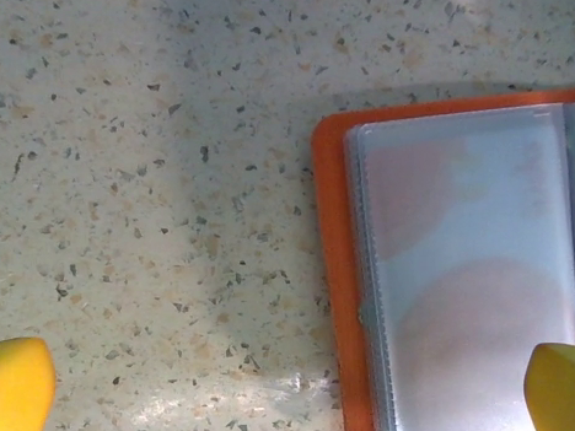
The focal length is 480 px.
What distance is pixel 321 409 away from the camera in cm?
13.6

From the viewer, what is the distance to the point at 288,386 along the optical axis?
134 millimetres

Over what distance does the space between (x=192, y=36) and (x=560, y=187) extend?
0.104m

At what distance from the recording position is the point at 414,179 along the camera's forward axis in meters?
0.121

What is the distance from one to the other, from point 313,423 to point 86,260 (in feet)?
0.251

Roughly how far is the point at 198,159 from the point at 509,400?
0.342ft

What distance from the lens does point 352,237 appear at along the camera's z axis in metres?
0.123

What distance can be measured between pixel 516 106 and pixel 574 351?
69mm

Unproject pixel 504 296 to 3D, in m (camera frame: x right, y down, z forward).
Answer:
(0.056, 0.021, 0.126)

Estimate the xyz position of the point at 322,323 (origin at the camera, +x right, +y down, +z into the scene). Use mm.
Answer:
(10, 30, 134)

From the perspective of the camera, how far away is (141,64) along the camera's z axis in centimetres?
12.3

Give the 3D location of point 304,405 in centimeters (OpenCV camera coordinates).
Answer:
(0.5, 5.3, 13.6)

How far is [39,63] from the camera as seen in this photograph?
0.121 meters

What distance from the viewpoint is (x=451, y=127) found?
120 mm

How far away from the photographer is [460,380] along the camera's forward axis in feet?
0.416

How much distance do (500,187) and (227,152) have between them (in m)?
0.071

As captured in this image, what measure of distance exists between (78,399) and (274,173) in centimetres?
8.0

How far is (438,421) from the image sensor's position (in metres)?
0.127
